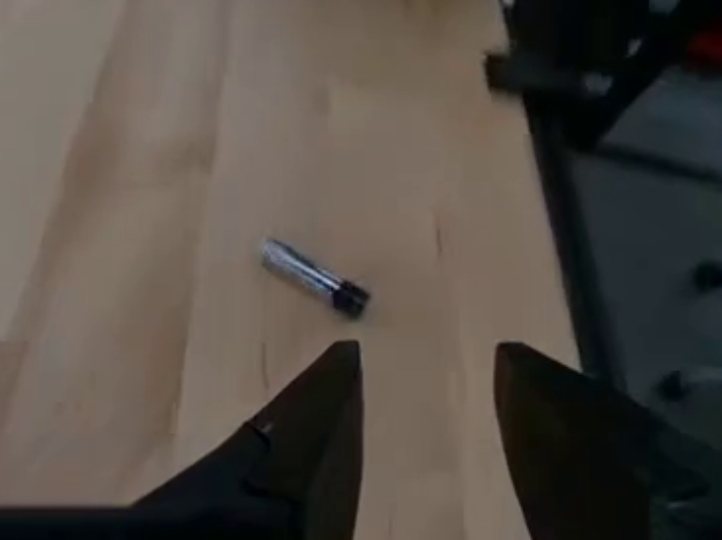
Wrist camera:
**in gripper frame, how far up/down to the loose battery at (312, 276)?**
It's 2.9 cm down in the gripper's frame.

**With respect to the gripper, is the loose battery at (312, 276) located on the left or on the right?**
That's left.

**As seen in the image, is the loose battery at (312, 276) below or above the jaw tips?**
The loose battery at (312, 276) appears above the jaw tips in the image.

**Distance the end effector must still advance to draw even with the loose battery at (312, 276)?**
The loose battery at (312, 276) is 11.6 cm ahead.

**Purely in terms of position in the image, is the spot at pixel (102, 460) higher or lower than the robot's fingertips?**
The spot at pixel (102, 460) is lower in the image.

